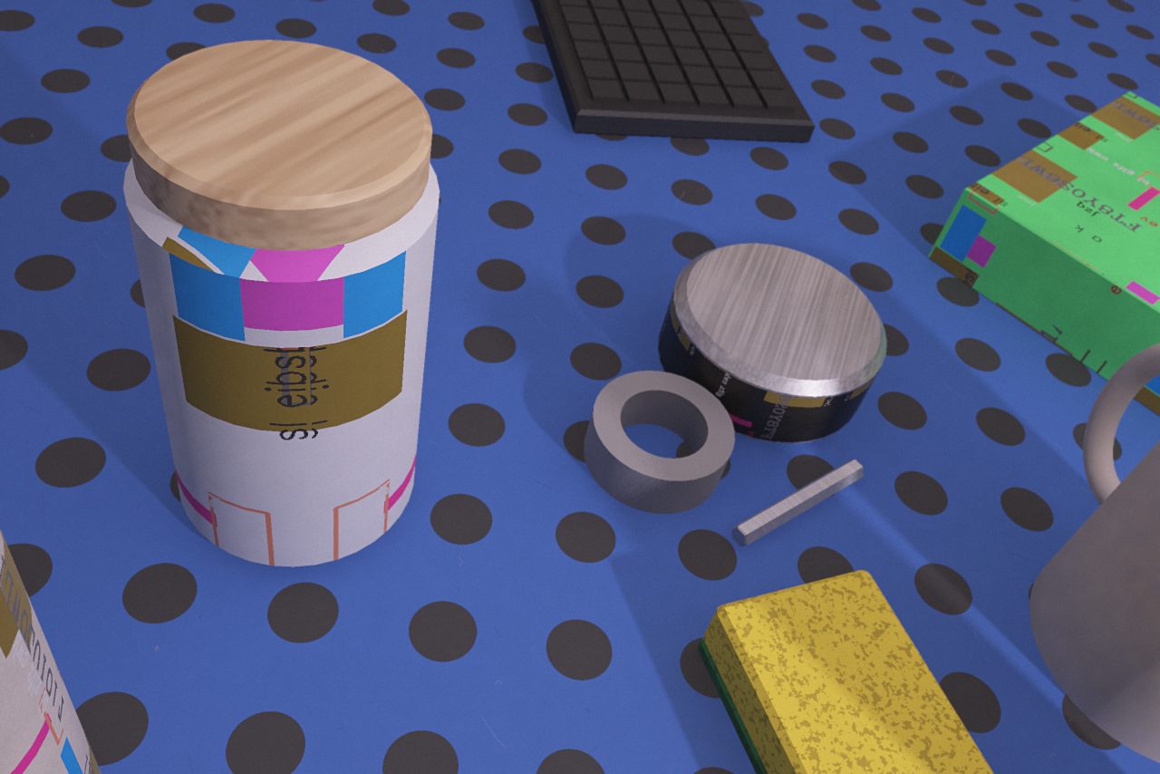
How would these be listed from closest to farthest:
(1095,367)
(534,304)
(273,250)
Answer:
(273,250)
(534,304)
(1095,367)

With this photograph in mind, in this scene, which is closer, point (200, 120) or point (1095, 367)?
point (200, 120)

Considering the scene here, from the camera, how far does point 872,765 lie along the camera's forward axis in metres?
0.28

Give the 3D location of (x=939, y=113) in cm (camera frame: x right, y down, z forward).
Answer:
(21.0, -16.0, 59.3)

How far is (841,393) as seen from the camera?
369 millimetres

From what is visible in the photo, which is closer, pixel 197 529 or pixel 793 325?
pixel 197 529

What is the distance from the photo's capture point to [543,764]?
287mm

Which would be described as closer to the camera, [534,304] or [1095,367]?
[534,304]

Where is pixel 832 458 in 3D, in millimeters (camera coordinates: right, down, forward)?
(97, 27, 388)

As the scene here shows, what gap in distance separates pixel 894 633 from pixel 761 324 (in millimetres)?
125

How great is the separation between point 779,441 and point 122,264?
10.33 inches

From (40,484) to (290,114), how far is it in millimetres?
163

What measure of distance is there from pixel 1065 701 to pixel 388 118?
10.98 inches

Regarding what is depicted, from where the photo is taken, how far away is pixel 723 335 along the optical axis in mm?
372

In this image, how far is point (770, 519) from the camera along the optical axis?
0.35 meters

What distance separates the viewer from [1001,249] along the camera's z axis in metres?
0.46

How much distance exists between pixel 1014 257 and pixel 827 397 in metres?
0.15

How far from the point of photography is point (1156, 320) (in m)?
0.42

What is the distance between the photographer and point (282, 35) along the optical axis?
1.728 feet

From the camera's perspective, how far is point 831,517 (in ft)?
1.21

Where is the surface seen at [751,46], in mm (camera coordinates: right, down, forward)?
(97, -193, 573)

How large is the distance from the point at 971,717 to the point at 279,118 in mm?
270

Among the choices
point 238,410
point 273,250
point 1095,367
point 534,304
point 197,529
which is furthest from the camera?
point 1095,367
